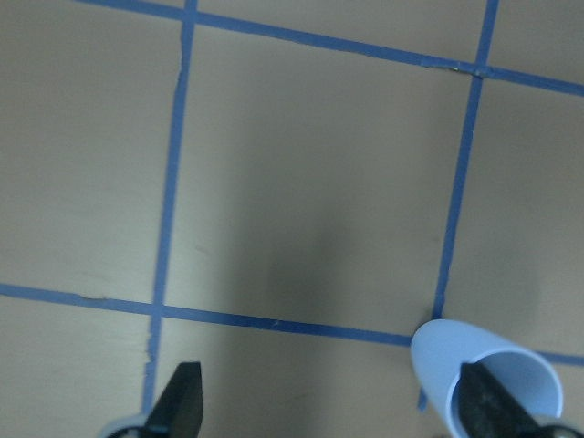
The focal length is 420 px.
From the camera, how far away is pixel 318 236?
36.9 centimetres

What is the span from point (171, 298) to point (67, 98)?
0.187m

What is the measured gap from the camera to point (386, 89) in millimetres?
362

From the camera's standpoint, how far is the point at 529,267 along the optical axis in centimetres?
38.3

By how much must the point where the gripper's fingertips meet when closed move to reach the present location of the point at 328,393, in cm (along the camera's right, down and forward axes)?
(1.9, 9.8, 22.1)

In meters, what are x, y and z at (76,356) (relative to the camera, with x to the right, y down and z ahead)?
(-0.188, 0.117, 0.365)

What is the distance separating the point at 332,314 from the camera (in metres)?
0.375

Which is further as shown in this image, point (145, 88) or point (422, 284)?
point (422, 284)

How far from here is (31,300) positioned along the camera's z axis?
359 mm

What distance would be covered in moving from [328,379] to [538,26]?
1.183ft

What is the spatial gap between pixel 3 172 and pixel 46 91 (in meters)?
0.075

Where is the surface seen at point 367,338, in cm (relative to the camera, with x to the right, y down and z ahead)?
(6.5, 10.5, 37.9)

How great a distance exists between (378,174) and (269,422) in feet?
0.790

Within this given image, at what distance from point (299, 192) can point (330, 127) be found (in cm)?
6.2

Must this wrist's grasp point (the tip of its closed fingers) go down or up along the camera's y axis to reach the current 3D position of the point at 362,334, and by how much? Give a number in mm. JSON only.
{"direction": "down", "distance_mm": 44}

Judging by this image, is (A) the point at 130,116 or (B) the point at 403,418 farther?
(B) the point at 403,418

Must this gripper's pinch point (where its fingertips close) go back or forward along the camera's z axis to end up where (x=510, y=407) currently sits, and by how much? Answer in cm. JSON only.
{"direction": "back", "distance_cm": 4.6}

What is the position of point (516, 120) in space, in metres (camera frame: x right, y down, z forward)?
(0.195, -0.088, 0.371)

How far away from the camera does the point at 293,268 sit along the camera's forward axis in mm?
370

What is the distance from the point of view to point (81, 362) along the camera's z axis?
1.199 ft

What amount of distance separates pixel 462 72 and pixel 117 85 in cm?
29.1

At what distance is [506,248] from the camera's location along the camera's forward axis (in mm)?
380

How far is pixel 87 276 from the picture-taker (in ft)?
1.180

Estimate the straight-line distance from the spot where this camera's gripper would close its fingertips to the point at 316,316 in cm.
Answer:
21.6
